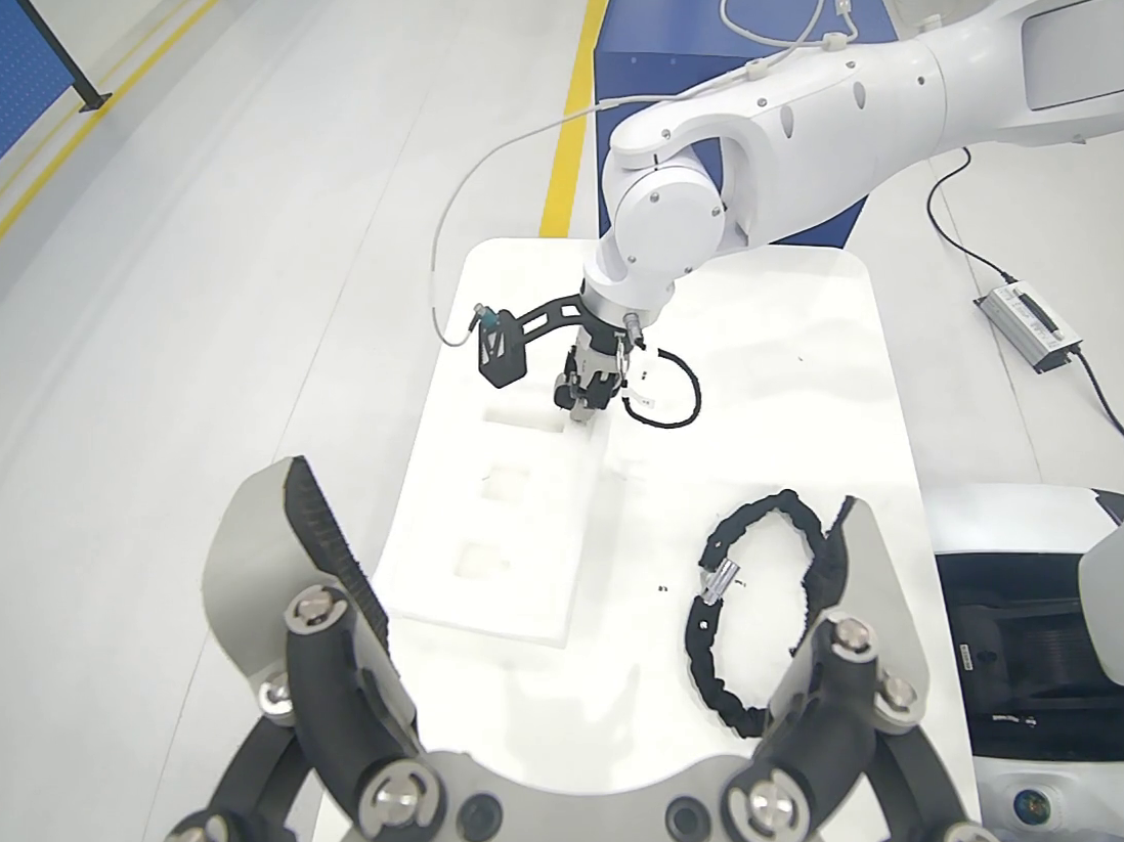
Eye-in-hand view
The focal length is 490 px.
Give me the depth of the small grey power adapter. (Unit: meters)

1.37

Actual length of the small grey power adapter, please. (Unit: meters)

0.29

